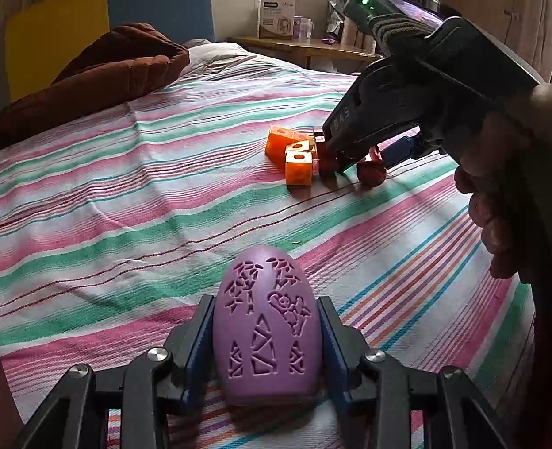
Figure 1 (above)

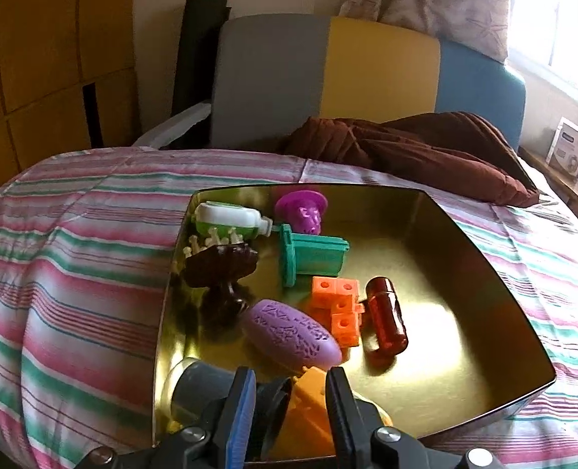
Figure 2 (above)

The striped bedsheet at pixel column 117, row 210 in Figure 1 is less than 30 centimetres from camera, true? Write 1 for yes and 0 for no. 1
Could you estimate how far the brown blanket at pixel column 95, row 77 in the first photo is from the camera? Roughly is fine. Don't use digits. twenty-eight centimetres
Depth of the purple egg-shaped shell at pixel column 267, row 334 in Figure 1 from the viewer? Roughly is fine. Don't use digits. nine centimetres
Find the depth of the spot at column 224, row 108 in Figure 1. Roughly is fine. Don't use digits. thirty-two centimetres
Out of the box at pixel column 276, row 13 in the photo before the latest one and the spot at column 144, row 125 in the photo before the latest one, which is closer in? the spot at column 144, row 125 in the photo before the latest one
